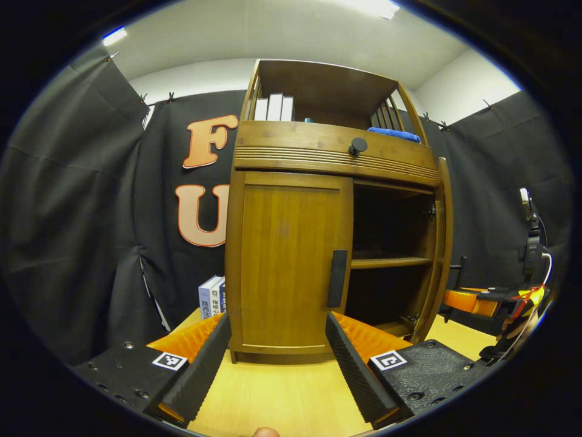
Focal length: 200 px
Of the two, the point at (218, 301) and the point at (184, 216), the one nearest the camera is the point at (218, 301).
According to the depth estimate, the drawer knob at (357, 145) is 39.2 cm from the camera.
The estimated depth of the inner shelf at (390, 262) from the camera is 44.9 cm.
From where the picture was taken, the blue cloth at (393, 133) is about 47.3 cm away.
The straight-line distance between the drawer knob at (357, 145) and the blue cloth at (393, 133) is 20.7 cm.
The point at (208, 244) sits 81.8 cm from the camera.
